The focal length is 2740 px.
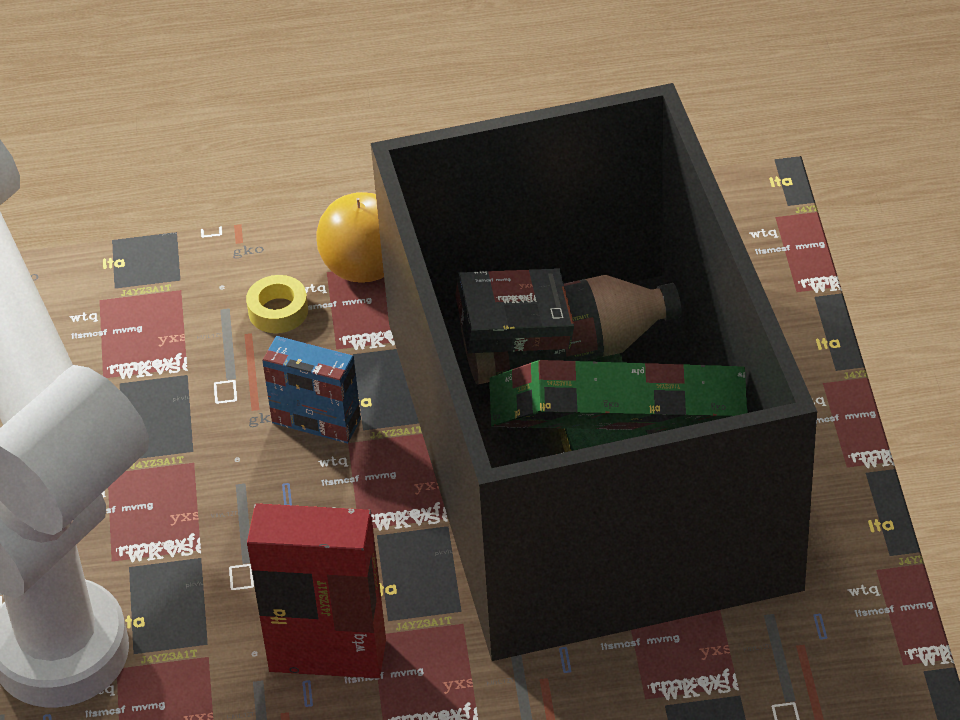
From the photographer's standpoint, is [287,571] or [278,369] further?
[278,369]

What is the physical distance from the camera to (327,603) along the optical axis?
209.9 centimetres

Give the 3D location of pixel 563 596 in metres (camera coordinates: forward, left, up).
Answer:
(2.134, -0.065, -0.184)

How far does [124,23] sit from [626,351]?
6.110 ft

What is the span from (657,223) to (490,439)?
247 millimetres

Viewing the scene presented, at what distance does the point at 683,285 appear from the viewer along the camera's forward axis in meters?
2.362

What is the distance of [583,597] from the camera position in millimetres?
2141

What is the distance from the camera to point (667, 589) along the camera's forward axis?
2.160 meters

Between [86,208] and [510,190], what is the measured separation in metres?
1.583

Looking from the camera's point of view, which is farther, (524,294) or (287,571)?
(524,294)

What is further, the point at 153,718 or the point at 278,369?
the point at 278,369

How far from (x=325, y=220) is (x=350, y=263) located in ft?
0.151

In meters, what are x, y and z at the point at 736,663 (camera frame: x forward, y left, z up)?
(2.161, -0.202, -0.240)

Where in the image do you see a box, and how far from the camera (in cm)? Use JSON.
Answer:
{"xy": [514, 310], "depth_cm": 223.5}

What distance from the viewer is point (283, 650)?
2.151 m

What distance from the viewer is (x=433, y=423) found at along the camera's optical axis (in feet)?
7.322

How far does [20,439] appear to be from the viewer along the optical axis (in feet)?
6.236

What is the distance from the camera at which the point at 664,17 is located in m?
4.013
